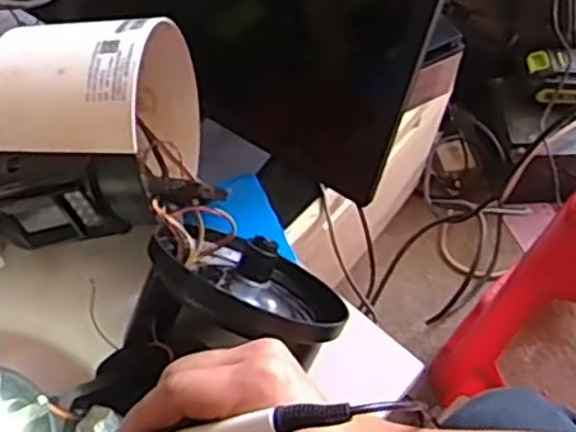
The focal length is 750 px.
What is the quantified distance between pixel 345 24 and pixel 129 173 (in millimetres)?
343

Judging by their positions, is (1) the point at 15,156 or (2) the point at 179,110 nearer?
(1) the point at 15,156

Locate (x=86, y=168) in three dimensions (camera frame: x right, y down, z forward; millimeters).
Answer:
(-124, -29, 462)

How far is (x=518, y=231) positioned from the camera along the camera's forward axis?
1146 millimetres

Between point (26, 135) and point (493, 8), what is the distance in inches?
34.81

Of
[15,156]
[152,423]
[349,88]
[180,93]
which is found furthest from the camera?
[349,88]

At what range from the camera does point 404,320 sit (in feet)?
3.476

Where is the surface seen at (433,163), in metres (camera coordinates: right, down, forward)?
(0.237, -0.085, 1.201)

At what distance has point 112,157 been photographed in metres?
0.461

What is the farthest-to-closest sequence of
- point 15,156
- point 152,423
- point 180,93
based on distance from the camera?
point 180,93 > point 15,156 > point 152,423

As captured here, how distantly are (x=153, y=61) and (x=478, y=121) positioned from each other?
712mm

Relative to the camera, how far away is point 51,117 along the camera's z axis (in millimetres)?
463

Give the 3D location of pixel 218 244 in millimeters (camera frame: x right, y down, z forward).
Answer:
(-48, 19, 528)

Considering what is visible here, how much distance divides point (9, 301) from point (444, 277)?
2.341ft

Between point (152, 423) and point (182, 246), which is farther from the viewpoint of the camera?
point (182, 246)

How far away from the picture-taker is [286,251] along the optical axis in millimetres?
554

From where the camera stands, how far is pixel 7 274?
53.6 cm

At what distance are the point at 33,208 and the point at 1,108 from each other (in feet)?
0.219

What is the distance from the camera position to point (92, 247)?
0.556 m

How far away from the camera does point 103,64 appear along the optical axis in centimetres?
46.1

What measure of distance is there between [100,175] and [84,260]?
4.32 inches

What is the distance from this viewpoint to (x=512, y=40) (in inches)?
44.74
